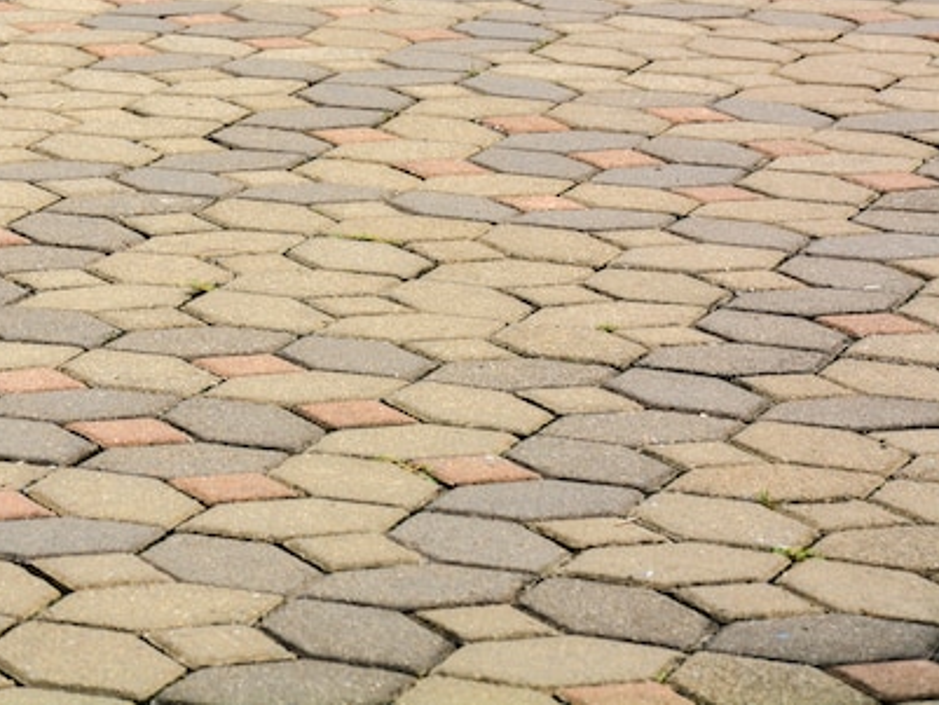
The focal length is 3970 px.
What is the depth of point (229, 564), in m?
5.90
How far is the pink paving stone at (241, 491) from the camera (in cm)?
635.1
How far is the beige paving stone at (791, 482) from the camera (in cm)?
641.7
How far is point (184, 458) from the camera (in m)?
6.53
